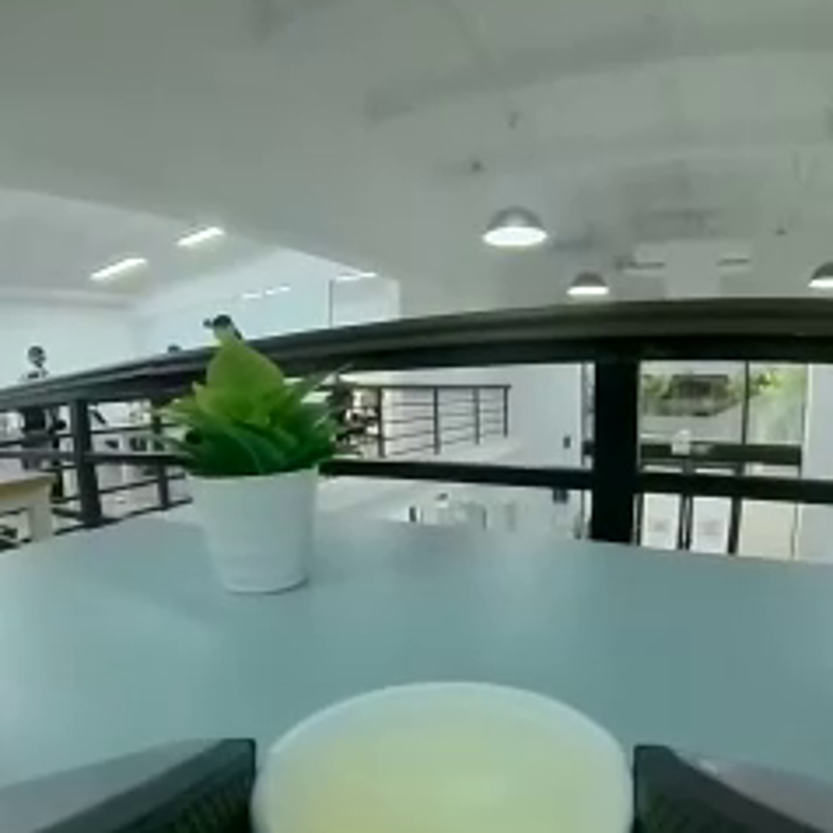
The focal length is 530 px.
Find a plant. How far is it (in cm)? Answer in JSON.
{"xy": [250, 418], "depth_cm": 39.2}
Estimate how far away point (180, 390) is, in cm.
122.6
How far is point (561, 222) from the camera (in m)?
5.95
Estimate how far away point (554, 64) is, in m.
3.49
